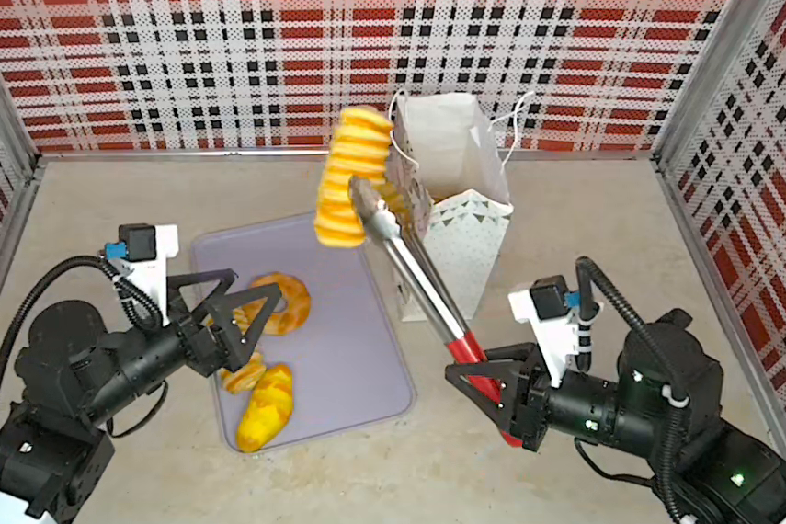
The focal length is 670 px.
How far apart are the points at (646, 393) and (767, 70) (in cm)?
72.3
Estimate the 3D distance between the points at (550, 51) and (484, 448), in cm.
65.0
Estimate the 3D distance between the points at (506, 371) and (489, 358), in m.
0.043
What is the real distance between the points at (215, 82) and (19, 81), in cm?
33.0
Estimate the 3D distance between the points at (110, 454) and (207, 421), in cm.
35.2
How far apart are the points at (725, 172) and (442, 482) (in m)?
0.700
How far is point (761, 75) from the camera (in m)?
1.014
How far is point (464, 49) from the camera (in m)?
1.125
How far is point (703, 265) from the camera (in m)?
1.141
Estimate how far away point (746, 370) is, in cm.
99.6
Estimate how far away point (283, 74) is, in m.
1.165
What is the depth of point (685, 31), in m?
1.073
